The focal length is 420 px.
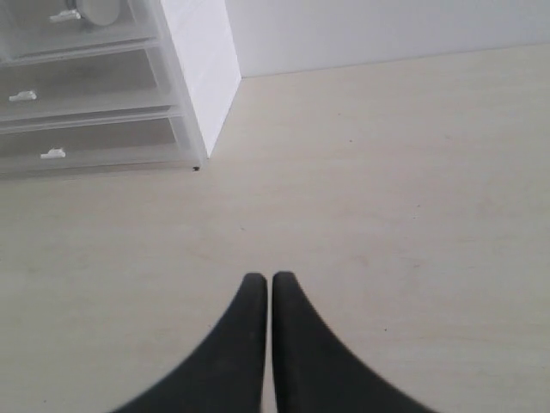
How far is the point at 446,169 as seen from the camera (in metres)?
0.411

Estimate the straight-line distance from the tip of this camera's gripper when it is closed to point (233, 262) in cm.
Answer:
24.2

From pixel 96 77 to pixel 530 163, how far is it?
0.434 metres

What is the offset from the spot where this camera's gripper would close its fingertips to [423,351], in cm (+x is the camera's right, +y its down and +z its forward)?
(9.5, 7.2, 14.8)

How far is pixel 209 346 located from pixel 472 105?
501mm

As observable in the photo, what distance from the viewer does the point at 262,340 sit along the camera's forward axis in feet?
0.288

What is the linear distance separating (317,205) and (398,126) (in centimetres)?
16.1

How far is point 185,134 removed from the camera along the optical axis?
0.469 m

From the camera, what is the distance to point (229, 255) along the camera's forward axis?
36.6 cm

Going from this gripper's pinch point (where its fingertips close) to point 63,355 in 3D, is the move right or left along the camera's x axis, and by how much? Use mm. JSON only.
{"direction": "left", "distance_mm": 152}

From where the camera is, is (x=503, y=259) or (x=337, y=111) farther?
(x=337, y=111)

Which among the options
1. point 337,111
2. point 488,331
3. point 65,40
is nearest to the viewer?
point 488,331

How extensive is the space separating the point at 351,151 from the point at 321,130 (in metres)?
0.062

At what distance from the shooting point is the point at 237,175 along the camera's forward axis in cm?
46.4

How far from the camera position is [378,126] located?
1.626ft

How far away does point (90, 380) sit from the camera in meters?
0.291

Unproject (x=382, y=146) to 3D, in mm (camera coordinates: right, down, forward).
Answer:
(119, -43, 460)

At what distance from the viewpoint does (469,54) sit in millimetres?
609

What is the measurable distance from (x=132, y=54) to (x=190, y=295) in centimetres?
24.2

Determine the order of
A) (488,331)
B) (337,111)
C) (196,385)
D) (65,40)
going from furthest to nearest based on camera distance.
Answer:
1. (337,111)
2. (65,40)
3. (488,331)
4. (196,385)

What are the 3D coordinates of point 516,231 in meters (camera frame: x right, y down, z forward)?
(0.189, 0.035, 0.333)

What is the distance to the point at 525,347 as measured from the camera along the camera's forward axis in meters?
0.259

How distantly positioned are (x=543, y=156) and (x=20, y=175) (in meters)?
0.585

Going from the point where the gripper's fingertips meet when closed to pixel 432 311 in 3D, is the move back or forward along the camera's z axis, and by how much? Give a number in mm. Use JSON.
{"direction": "forward", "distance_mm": 170}

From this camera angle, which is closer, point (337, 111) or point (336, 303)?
point (336, 303)

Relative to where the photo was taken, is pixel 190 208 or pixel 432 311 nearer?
pixel 432 311

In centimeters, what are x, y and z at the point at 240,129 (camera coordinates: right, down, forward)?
(-4.2, -7.4, 54.7)
